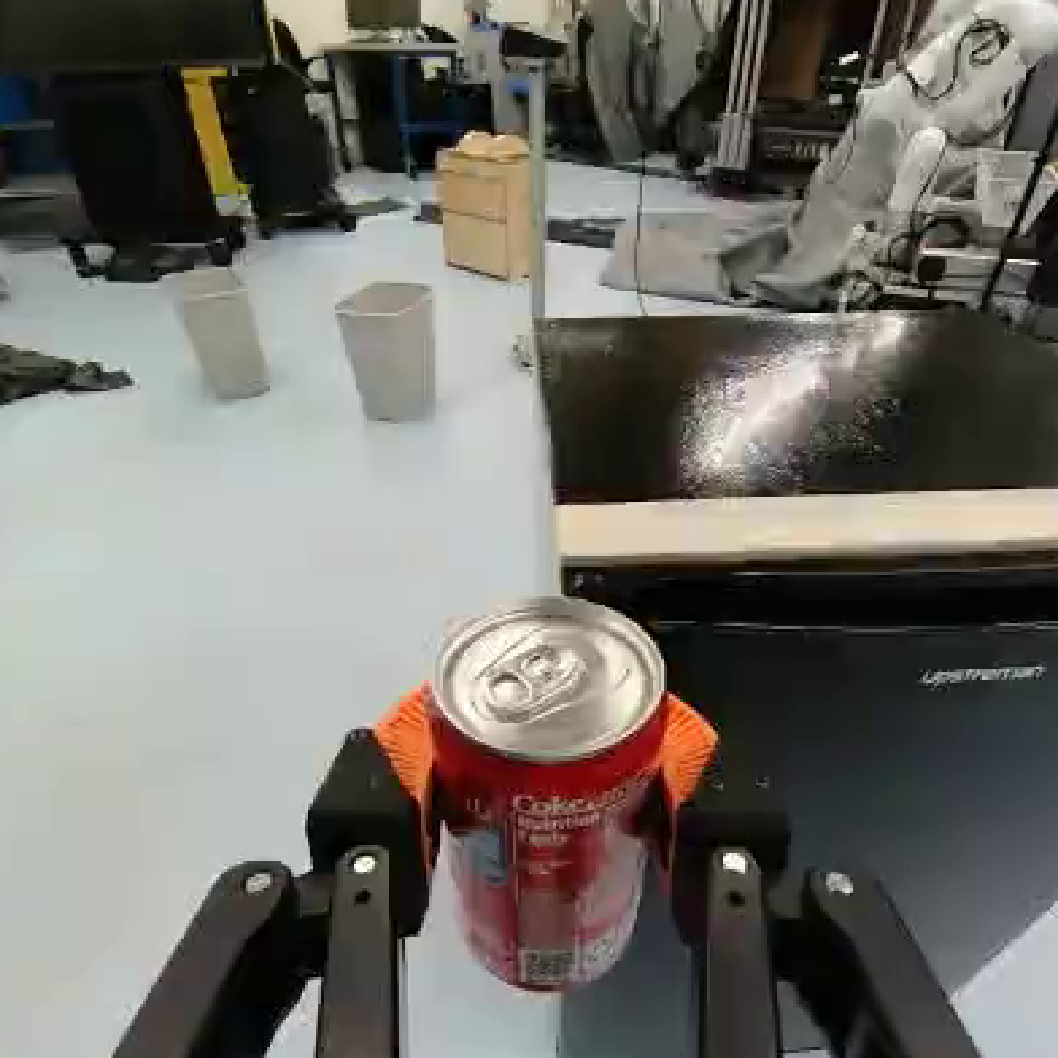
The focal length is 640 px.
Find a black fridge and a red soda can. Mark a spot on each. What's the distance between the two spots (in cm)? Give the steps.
Black fridge: pixel (970, 713), depth ≈ 38.3 cm
Red soda can: pixel (533, 835), depth ≈ 15.7 cm
Difference across the image ≈ 25.6 cm
Depth difference = 38.3 - 15.7 = 22.6 cm
Straight-line distance = sqrt(difference across the image^2 + depth difference^2) = sqrt(25.6^2 + 22.6^2) = 34.1 cm
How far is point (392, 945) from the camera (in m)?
0.111
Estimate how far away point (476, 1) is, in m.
5.960
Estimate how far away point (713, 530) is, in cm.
37.0
